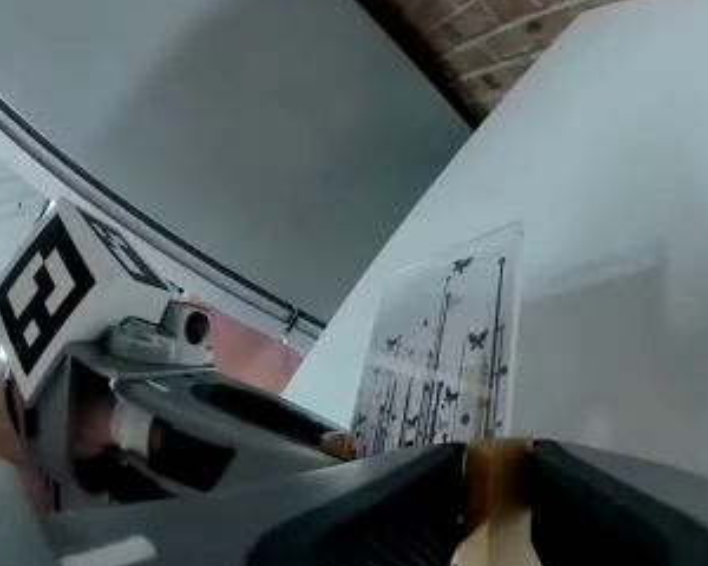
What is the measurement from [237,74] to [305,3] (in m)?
0.164

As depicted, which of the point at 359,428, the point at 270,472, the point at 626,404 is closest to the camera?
the point at 626,404

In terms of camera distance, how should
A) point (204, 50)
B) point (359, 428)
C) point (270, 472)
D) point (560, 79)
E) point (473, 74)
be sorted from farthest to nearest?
point (473, 74) → point (204, 50) → point (560, 79) → point (359, 428) → point (270, 472)

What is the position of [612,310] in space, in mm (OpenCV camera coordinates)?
(109, 13, 125)

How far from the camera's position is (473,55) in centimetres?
56.0

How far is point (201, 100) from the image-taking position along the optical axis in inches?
21.74

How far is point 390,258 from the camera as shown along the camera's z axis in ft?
1.104

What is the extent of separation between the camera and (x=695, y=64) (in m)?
0.137

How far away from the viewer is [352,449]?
0.160 metres

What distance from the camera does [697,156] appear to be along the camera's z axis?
0.115 metres

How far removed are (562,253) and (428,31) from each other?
0.635m

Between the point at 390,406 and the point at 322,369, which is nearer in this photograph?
the point at 390,406

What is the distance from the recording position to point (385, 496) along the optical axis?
0.245 feet

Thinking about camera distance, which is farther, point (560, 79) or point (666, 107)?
point (560, 79)

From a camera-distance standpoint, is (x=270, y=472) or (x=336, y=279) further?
(x=336, y=279)

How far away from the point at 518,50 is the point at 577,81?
0.302 m

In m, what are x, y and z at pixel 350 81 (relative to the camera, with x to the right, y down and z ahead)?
(-0.025, -0.348, 0.596)

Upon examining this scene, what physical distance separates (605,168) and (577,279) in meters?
0.080

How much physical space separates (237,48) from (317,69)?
13.4cm

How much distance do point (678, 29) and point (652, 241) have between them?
222 millimetres

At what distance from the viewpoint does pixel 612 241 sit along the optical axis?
0.141 m

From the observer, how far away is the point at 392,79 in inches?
24.08

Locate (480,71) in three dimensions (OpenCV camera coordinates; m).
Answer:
(0.211, -0.406, 0.588)
